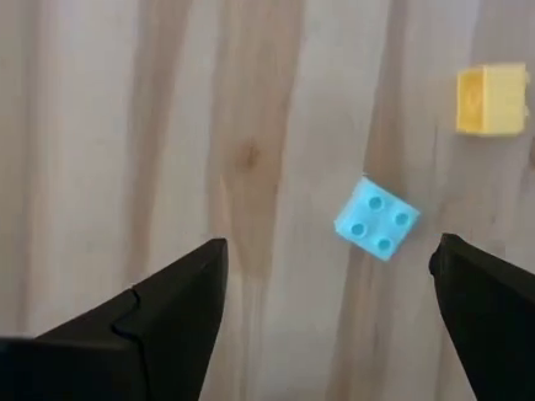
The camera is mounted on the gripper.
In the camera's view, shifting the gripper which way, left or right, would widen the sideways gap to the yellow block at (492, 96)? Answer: left
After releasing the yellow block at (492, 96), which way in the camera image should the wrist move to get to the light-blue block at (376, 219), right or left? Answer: left
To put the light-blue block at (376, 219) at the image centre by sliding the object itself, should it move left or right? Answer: left
